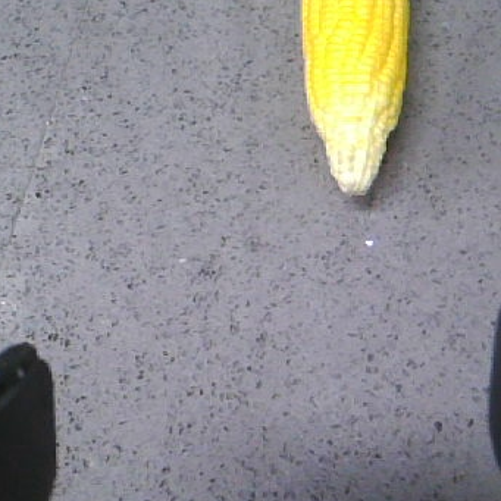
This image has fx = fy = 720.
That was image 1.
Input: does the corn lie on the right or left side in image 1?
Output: Right
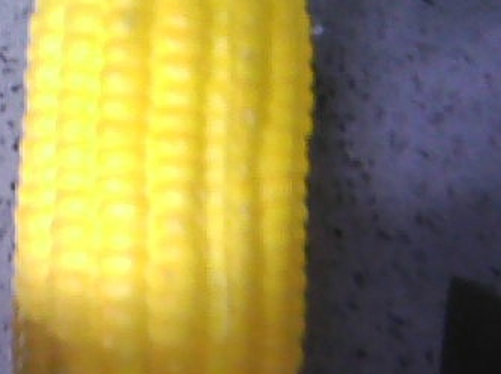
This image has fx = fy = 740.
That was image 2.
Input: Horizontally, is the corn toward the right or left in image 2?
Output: Left
